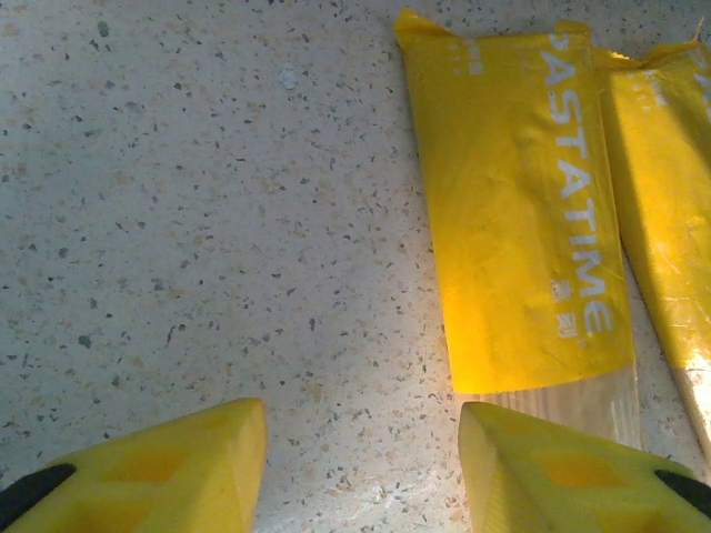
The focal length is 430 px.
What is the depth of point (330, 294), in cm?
16.2
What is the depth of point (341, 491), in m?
0.155
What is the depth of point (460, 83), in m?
0.169
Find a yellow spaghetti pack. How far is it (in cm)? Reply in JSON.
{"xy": [507, 106], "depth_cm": 16.8}
